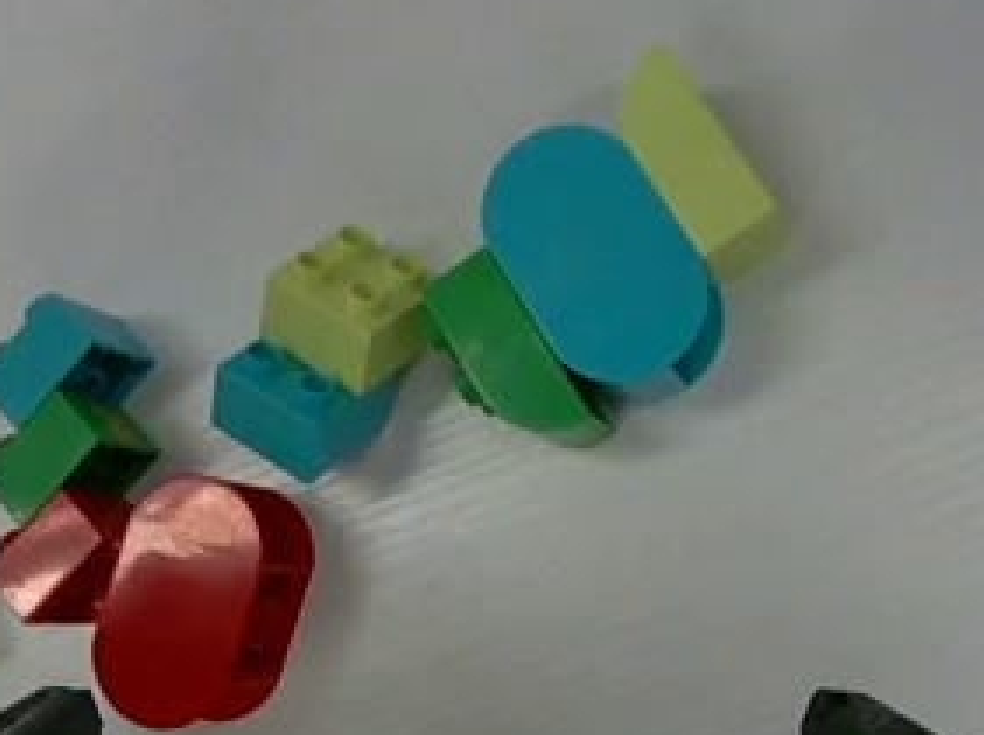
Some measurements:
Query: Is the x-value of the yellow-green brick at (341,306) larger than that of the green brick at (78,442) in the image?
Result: yes
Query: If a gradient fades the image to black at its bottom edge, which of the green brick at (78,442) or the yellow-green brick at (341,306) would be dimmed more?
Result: the green brick
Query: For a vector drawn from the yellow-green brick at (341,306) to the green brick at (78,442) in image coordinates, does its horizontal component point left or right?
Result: left
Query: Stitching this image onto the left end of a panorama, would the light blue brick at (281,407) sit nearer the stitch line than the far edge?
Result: no
